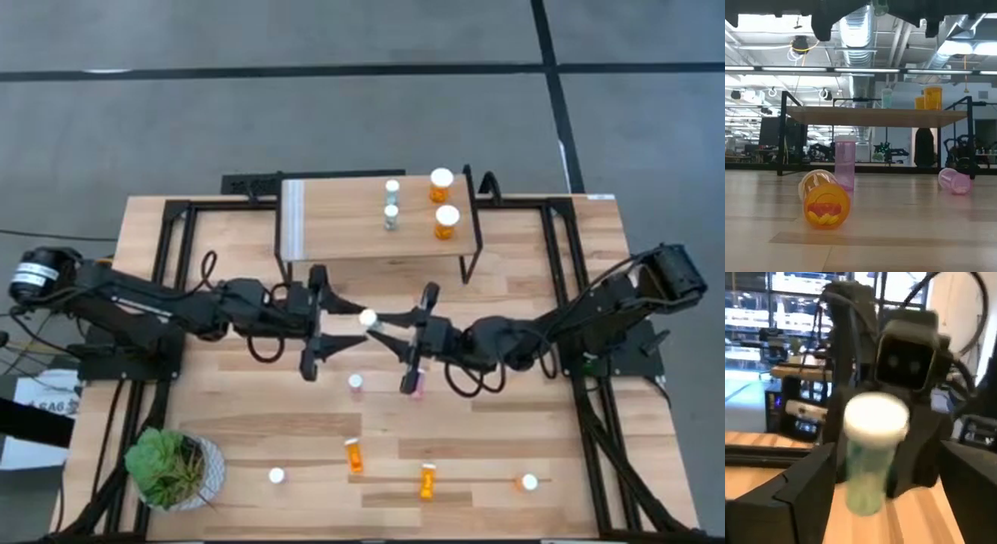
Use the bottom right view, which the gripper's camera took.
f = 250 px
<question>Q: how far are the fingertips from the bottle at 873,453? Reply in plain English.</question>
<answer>The bottle at 873,453 is located 0.7 cm from the end effector's fingertips.</answer>
